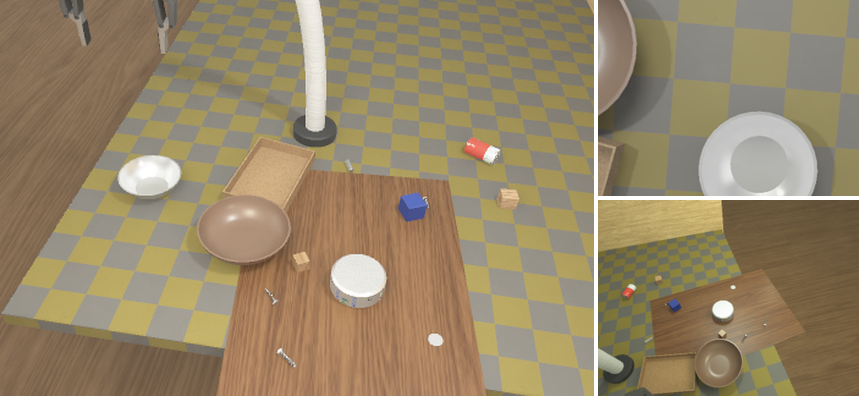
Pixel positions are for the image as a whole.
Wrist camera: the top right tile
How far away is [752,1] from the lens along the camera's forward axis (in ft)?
1.39

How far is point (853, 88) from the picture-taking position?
414 millimetres

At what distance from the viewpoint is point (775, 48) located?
1.381ft

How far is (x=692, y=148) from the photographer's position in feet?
1.42

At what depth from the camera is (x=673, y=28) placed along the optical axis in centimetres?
43.1

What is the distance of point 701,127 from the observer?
43.1 cm

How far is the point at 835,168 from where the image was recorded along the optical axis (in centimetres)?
41.8

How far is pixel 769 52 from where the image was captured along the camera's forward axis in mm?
422

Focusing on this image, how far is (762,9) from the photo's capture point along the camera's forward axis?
1.382 ft
